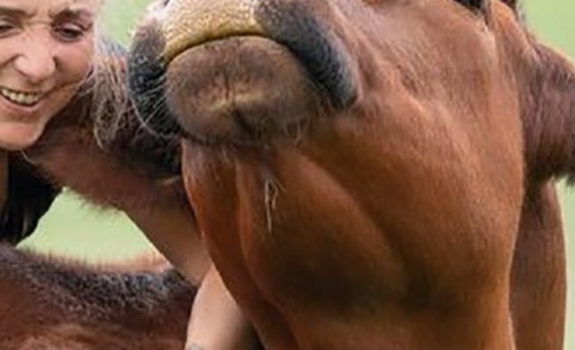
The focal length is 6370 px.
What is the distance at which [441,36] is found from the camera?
1134 centimetres

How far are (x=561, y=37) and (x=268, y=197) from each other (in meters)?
38.7

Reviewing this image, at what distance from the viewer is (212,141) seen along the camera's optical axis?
1059 centimetres

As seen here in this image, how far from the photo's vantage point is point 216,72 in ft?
33.9

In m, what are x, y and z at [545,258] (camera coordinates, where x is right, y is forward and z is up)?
(0.49, 12.22, -0.16)

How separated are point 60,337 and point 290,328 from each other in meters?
0.46

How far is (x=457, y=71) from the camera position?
11.4 m

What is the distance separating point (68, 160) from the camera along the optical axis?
1230 cm

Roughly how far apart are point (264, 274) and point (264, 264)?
57 millimetres

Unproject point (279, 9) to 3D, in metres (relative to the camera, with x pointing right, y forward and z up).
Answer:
(-0.01, 10.36, 0.27)

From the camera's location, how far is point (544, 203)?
12.2 metres

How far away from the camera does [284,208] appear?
35.7 ft

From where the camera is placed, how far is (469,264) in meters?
11.3

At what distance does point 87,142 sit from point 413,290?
1.18 meters

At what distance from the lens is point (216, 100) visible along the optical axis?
10.4m

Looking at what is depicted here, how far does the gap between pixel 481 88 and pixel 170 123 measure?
644 mm

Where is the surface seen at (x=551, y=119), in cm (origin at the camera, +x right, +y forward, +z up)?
(50, 1207, 10)

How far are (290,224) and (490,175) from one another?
613mm
